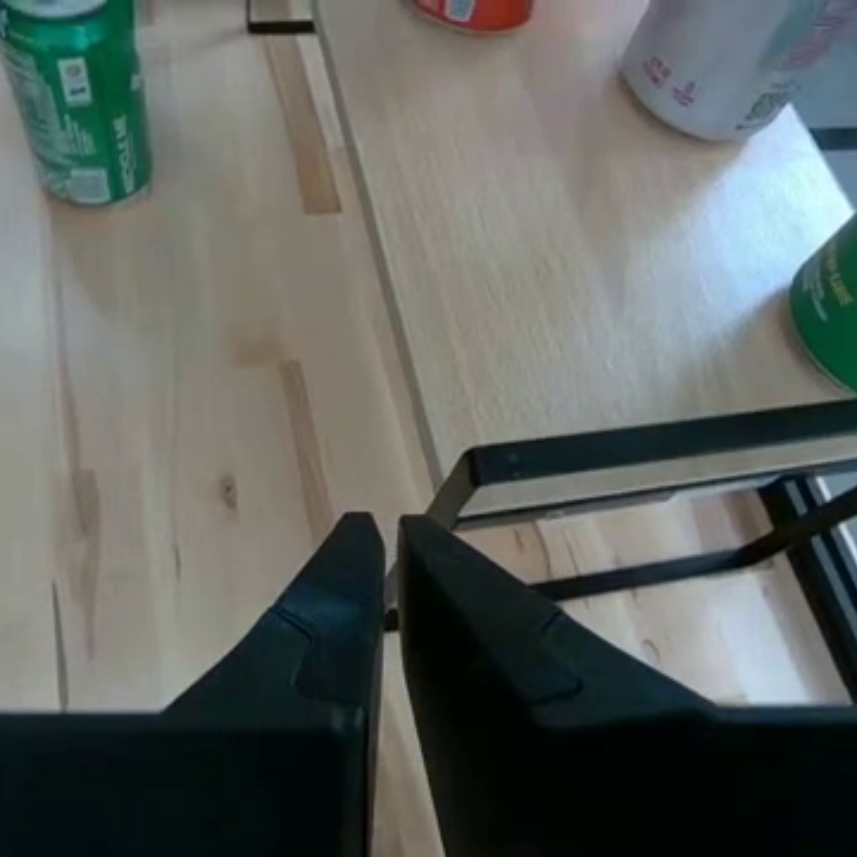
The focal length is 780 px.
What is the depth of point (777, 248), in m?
0.286
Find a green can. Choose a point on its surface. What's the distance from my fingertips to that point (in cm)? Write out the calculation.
Where the fingertips would meet: pixel (406, 553), depth ≈ 10.9 cm
Green can: pixel (63, 36), depth ≈ 33.7 cm
Ahead = object depth − fingertip depth = 33.7 − 10.9 = 22.8 cm
Right of the fingertips ≈ -12.8 cm
Down from the fingertips ≈ -18.7 cm
Distance = √(ahead² + right² + down²) = √(22.8² + (-12.8)² + (-18.7)²) = 32.1 cm
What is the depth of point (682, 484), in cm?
23.3
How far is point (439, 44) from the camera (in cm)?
31.7
